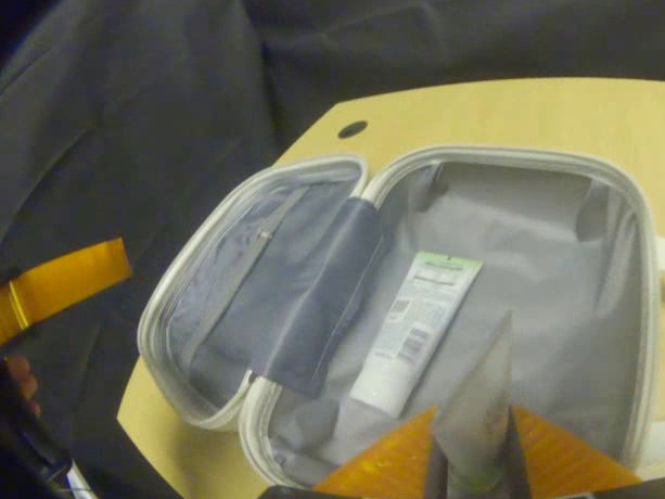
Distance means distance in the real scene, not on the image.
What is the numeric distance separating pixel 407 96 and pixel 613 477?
0.780 metres

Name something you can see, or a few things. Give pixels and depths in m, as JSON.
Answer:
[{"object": "white tube", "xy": [414, 327], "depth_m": 0.246}, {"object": "white-rimmed grey-lined suitcase", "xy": [524, 217], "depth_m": 0.270}]

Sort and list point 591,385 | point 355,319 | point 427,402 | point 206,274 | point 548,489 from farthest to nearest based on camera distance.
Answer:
point 206,274, point 355,319, point 427,402, point 591,385, point 548,489

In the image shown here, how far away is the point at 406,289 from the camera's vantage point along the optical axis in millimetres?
273

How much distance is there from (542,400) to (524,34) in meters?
0.760

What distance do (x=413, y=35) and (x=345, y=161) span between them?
1.893 feet

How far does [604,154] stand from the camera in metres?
0.306

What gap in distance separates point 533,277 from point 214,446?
13.62 inches

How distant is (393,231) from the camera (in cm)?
30.7

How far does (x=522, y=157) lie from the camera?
0.827 feet

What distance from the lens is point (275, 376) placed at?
8.56 inches

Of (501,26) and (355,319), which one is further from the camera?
(501,26)

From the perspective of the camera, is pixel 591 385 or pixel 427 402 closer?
pixel 591 385

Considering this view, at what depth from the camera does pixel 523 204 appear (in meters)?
0.270

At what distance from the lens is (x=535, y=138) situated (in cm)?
38.3

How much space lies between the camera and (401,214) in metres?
0.314

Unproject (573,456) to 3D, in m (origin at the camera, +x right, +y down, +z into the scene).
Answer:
(0.069, 0.074, 0.074)

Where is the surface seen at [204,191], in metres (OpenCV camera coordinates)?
(-0.420, -0.208, 1.076)
